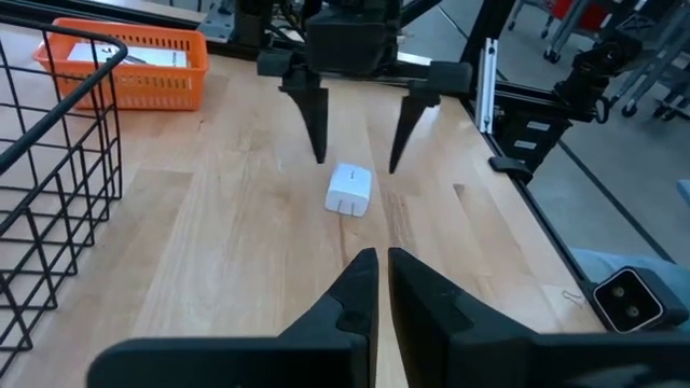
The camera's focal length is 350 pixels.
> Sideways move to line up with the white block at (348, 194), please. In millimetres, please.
10 millimetres to the left
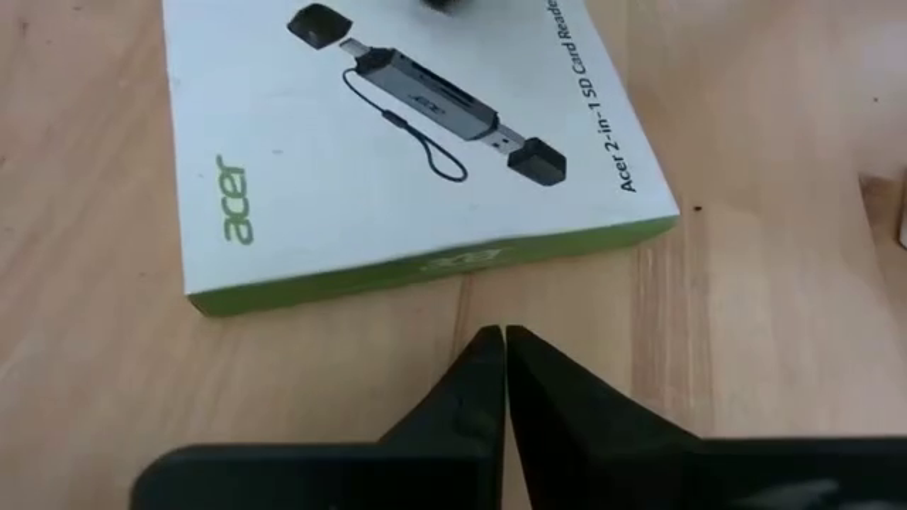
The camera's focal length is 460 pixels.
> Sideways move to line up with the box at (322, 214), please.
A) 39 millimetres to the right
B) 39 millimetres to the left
B
